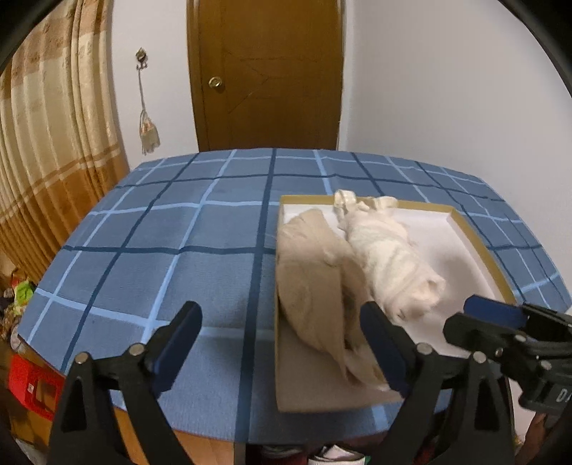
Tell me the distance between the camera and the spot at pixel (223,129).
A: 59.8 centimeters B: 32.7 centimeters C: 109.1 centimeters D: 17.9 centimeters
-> C
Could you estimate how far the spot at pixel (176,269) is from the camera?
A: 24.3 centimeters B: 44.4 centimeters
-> A
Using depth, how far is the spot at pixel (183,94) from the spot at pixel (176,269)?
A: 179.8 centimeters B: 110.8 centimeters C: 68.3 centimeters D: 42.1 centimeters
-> B
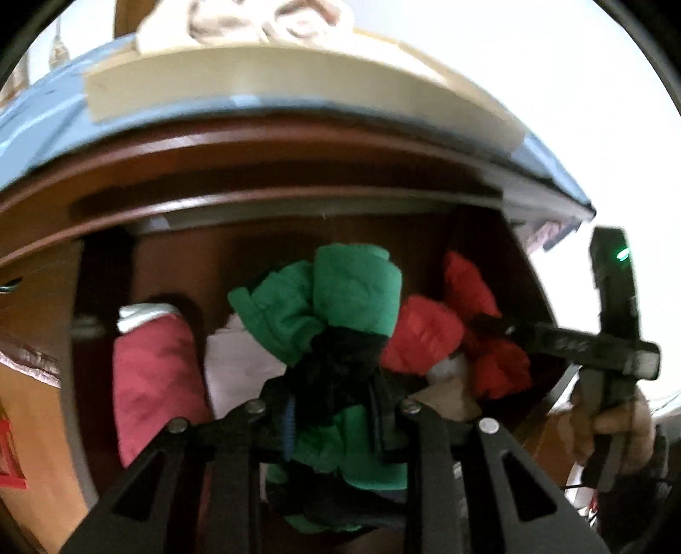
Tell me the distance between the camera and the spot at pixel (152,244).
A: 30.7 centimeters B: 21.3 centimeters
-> B
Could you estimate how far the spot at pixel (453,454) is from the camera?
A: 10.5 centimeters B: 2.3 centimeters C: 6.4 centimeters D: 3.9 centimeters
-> C
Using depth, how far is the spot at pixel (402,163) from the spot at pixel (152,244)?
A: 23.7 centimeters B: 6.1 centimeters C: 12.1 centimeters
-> A
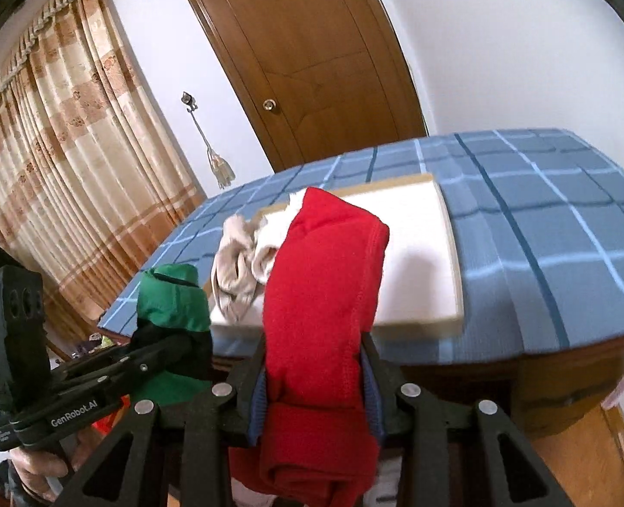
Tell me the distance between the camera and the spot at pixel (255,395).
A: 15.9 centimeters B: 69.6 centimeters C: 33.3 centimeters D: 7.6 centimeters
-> D
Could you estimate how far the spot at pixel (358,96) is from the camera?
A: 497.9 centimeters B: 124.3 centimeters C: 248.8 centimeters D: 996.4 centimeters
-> B
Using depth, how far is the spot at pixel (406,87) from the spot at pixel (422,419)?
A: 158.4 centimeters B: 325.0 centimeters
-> A
